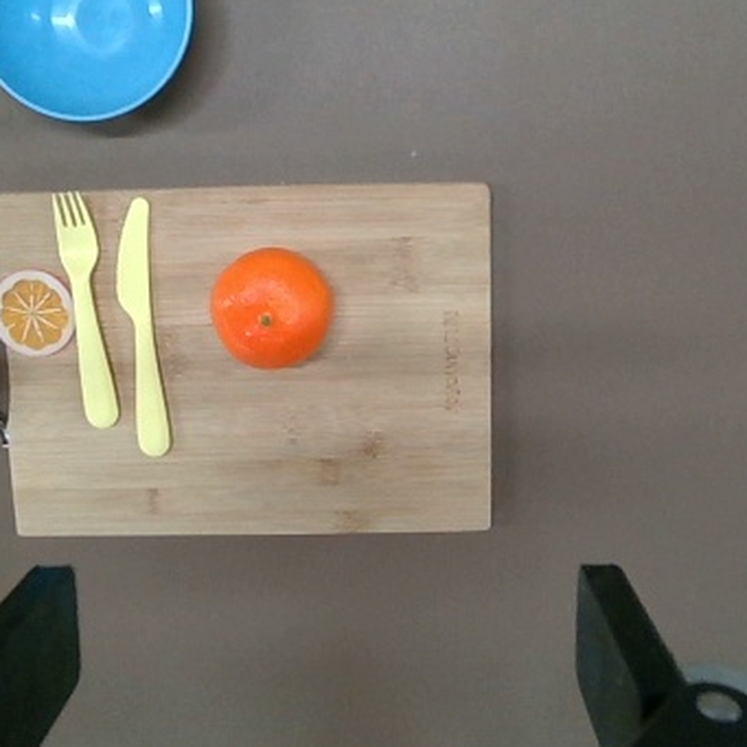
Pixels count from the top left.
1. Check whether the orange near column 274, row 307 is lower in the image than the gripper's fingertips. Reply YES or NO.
NO.
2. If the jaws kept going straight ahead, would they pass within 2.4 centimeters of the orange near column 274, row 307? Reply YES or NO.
NO.
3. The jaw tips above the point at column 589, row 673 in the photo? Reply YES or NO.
YES.
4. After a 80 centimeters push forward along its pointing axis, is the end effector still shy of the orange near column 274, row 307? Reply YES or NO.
NO.
